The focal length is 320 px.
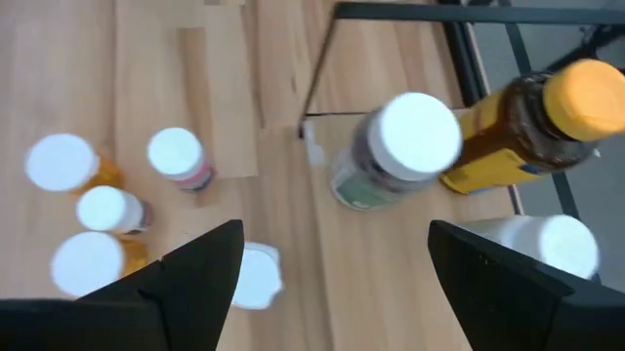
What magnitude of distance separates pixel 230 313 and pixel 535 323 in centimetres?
27.5

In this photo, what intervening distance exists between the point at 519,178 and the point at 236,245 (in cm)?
22.5

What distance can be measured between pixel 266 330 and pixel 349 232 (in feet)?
0.395

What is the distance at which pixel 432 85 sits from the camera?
1.245 ft

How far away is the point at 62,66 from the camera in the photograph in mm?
318

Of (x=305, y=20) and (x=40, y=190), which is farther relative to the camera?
(x=305, y=20)

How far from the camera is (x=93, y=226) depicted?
0.230 metres

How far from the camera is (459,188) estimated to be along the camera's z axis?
0.286 m

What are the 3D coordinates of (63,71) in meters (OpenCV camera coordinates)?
(-0.251, -0.108, 0.318)

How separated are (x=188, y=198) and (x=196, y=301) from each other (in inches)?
10.01

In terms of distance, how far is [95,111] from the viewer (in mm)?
313

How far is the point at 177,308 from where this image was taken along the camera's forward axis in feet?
0.208

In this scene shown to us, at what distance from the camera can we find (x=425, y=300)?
10.79 inches

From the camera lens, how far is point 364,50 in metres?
0.377

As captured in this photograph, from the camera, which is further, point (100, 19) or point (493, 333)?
point (100, 19)

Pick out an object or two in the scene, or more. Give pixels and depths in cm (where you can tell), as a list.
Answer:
- white-capped clear bottle (395, 146)
- pinkish bottle (181, 158): 24.0 cm

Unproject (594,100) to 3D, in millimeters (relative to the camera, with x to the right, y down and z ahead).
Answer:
(162, -44, 180)
